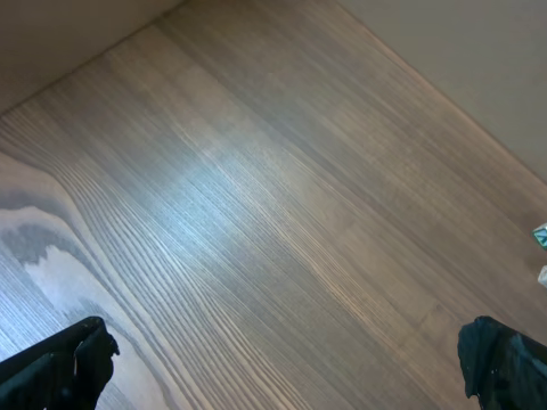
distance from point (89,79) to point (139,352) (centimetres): 42.1
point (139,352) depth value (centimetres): 47.0
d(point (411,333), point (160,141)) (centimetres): 45.5
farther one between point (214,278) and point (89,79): point (89,79)
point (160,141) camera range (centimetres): 56.5
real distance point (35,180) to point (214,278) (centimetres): 29.0
